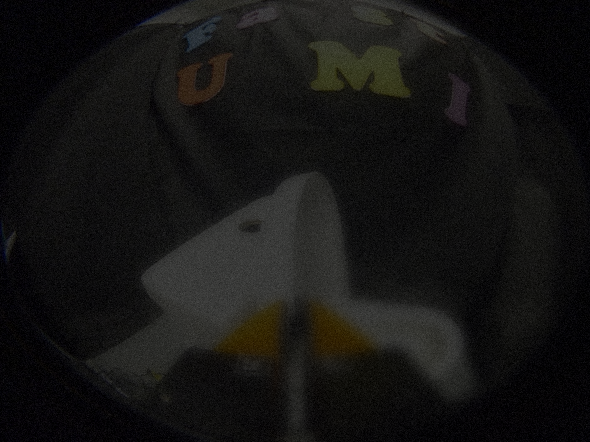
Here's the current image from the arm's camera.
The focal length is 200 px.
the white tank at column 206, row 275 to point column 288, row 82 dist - 35.1 in
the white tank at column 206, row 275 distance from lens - 6.8 in
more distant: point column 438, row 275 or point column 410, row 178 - Point column 438, row 275
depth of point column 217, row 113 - 30.1 in
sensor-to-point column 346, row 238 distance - 39.9 in
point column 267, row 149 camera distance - 32.8 in
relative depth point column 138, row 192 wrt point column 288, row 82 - 6.4 in
